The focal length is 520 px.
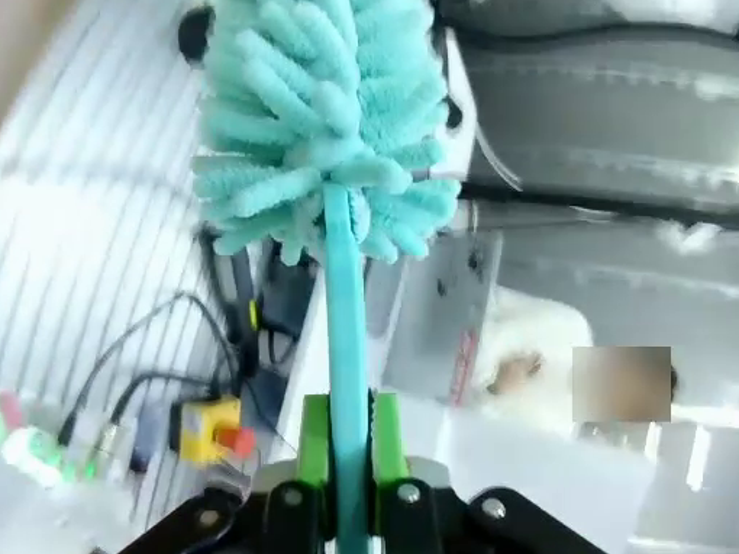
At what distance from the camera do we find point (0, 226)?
38.3 centimetres

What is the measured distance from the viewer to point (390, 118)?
15.0 cm

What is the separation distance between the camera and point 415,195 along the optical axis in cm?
15.0

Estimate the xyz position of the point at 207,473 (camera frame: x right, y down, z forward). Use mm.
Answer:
(-223, 272, 666)

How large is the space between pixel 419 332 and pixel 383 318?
0.084 metres

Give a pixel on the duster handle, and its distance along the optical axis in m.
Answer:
(347, 322), 0.126 m

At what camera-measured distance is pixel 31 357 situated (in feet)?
1.376

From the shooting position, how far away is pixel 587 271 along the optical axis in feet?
7.993

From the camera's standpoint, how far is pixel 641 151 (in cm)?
249.0

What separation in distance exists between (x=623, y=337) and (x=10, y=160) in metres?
2.455

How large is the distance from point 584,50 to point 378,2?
3.171 m

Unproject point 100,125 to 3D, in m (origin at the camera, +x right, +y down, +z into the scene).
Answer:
(-0.272, -0.158, 0.472)

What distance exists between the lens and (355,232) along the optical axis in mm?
142

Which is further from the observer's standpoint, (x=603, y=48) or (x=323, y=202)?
(x=603, y=48)

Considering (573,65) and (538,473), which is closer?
(538,473)

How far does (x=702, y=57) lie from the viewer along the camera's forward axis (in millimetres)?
2480

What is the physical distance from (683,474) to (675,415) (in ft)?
0.919
